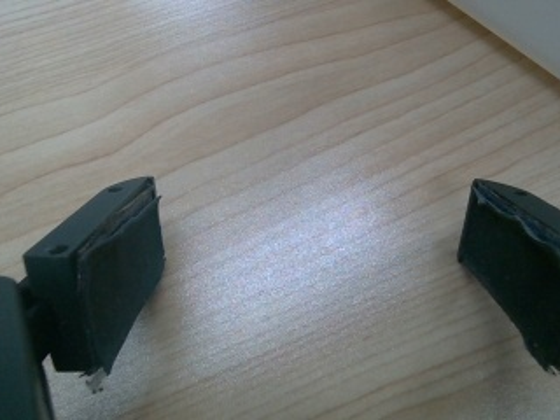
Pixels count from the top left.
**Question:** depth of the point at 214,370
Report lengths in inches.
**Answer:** 3.9 in.

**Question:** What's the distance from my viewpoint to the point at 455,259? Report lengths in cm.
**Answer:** 11.5 cm.

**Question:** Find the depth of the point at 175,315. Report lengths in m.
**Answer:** 0.103 m.

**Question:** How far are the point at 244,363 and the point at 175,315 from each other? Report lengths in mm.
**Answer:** 22 mm.

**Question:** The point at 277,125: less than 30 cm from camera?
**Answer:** Yes.

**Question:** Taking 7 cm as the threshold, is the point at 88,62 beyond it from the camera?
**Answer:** Yes.

